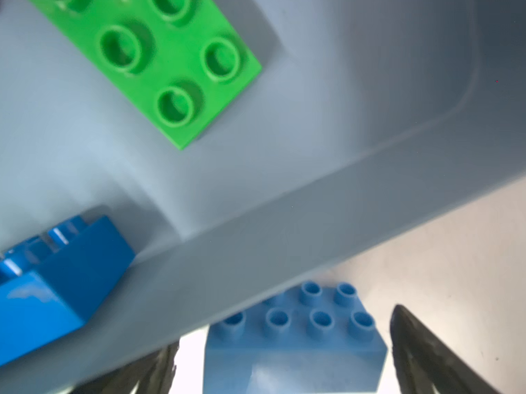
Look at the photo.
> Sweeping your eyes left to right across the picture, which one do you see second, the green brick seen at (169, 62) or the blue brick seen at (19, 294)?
the green brick
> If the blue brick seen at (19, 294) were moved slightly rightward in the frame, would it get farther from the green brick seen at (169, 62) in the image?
no
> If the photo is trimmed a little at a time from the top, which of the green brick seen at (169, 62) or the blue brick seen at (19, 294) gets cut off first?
the green brick
